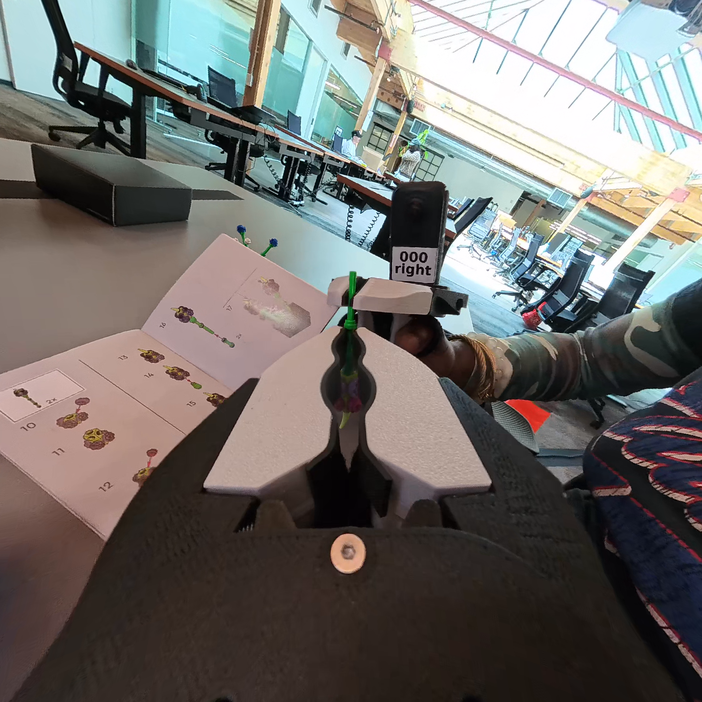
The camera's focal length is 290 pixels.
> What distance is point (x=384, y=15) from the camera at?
approximately 5.00 m
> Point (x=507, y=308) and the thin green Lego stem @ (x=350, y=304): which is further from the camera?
point (x=507, y=308)
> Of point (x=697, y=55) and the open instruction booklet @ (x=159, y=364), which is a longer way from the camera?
point (x=697, y=55)
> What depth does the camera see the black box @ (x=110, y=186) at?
approximately 0.32 m
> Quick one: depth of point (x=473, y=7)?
approximately 4.30 m
